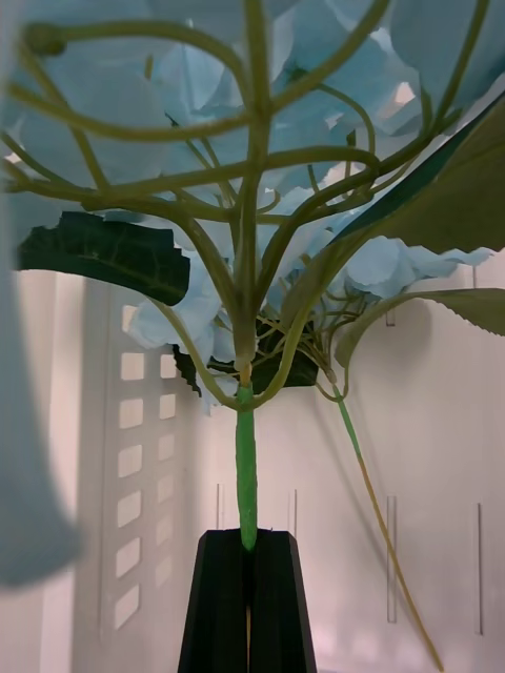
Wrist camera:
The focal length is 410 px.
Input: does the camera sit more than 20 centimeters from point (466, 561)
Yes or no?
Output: Yes.
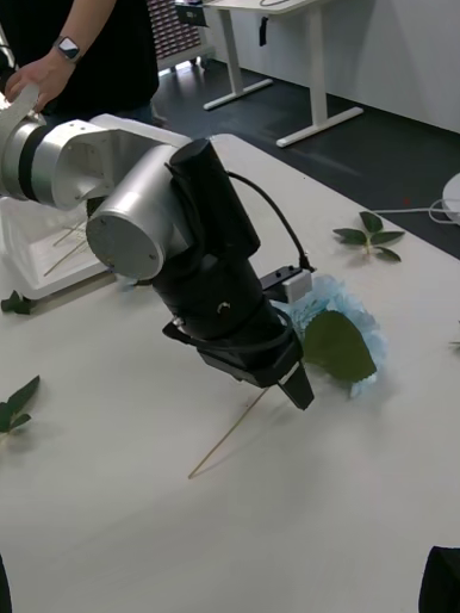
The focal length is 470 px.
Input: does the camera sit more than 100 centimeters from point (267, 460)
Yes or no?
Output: No.
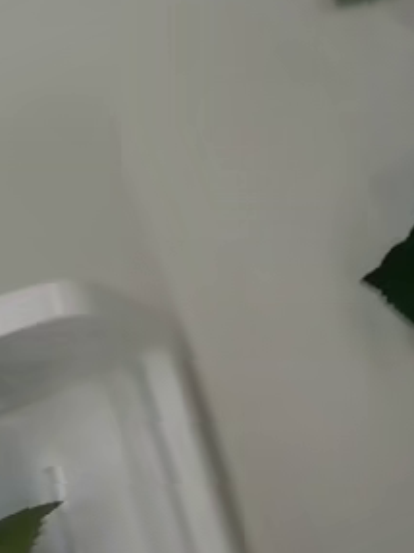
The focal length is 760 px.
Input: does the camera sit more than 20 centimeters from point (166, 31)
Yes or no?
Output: Yes.
